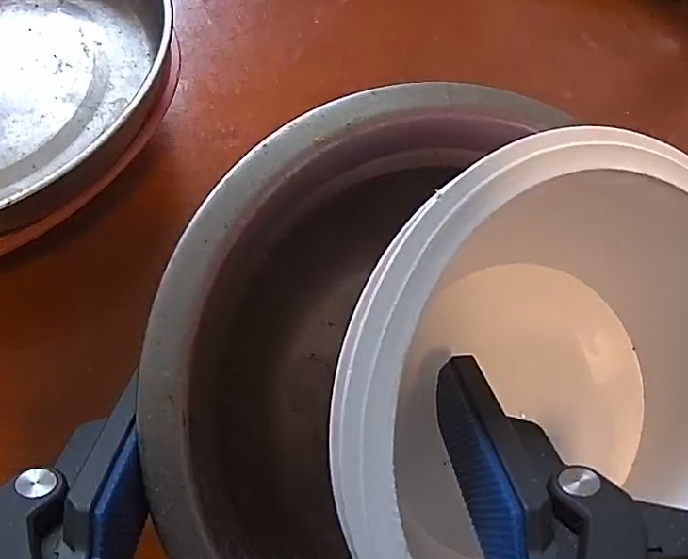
Need depth of the white bowl seen at x=582, y=344 from the camera. No need to be exact. -> 14 centimetres.
Locate a larger grey metal bowl and estimate the distance from the camera (cm). -> x=242, y=316, 11 centimetres
Please report the distance between the lens and the point at x=226, y=235. No need to be exact. -> 11 centimetres.
Say the depth of the point at x=420, y=369. No need to be exact. -> 13 centimetres.
